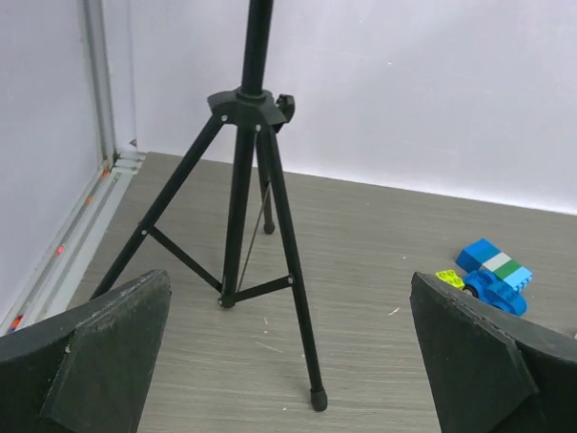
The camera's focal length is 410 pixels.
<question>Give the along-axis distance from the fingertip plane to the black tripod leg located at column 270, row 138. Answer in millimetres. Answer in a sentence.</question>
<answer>Looking down the gripper's axis, the fingertips are behind the black tripod leg located at column 270, row 138 by 208 mm.</answer>
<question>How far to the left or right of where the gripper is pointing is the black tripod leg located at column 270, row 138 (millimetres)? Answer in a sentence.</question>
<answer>The left/right gap between the gripper fingers and the black tripod leg located at column 270, row 138 measures 19 mm left.</answer>
